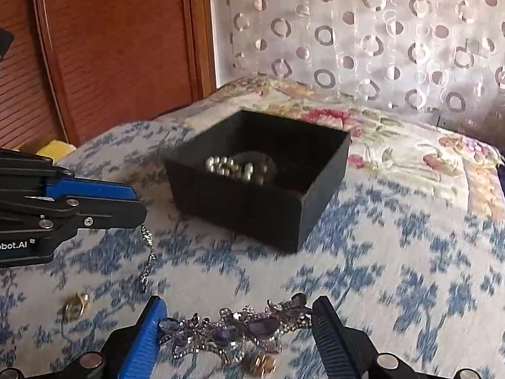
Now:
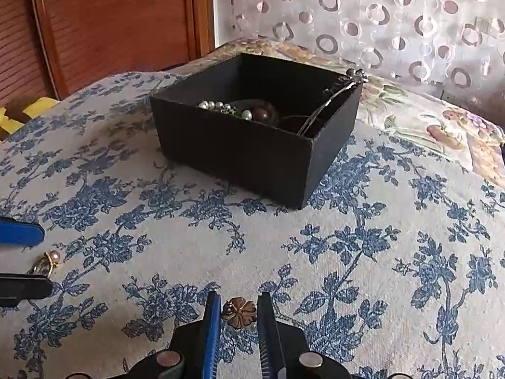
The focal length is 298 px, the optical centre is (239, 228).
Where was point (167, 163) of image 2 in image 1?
[180, 215]
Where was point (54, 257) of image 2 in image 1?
[85, 298]
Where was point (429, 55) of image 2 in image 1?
[423, 82]
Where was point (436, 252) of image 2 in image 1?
[418, 283]
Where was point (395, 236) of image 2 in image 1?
[380, 272]
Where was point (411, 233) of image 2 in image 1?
[395, 268]
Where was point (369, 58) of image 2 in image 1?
[366, 90]
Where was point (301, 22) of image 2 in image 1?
[299, 58]
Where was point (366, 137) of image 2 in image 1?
[357, 182]
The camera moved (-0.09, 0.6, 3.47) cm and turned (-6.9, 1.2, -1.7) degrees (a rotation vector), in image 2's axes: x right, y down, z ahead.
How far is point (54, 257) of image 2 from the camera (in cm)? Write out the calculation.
Same point in image 1: (85, 298)
Lens distortion: too large to triangulate
Depth by eye: about 17.1 cm
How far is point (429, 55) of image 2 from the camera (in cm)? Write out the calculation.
Same point in image 1: (423, 82)
Lens distortion: too large to triangulate
Depth by eye: about 135.1 cm
